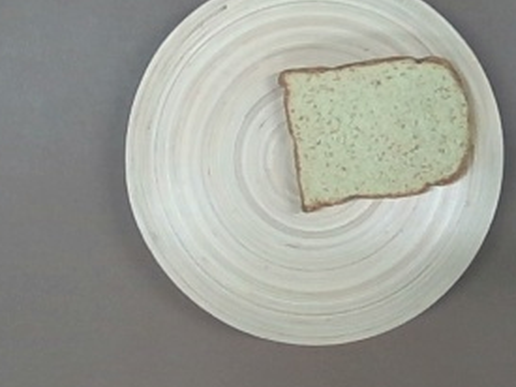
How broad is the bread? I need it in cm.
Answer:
About 14.1 cm.
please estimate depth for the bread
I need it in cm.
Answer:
About 58.0 cm.
